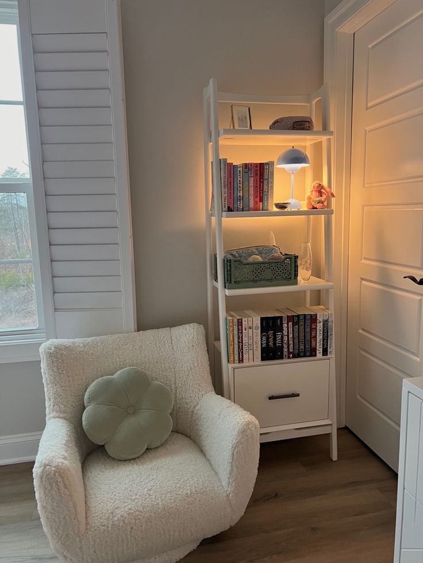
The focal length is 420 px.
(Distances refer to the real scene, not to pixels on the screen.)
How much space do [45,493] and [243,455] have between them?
25.2 inches

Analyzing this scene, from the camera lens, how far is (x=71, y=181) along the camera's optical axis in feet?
6.27

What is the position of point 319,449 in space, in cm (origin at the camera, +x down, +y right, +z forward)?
(88, 57, 221)

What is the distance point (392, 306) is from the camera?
1922 mm

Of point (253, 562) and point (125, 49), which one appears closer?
point (253, 562)

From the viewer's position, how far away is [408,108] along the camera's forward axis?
1.75m

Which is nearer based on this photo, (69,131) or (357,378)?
(69,131)

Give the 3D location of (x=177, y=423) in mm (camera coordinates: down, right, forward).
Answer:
(629, -148, 1857)

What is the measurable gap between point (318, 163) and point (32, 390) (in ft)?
6.27

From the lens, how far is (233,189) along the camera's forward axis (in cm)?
190

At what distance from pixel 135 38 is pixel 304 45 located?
855 millimetres

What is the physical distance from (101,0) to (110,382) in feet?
5.33

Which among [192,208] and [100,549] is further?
[192,208]

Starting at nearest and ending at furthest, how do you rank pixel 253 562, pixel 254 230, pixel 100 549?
pixel 100 549, pixel 253 562, pixel 254 230

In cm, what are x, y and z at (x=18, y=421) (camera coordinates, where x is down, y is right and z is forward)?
(71, -98, 214)

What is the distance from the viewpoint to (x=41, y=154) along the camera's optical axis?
1.88 metres

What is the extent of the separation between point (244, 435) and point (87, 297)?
1.00m

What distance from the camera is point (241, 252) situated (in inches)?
79.0

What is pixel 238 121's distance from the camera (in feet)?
6.52

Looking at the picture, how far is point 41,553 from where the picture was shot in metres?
1.58

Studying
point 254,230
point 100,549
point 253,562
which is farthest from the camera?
point 254,230

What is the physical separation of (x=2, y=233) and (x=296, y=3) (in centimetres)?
187

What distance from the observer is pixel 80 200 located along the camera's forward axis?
1.93 meters
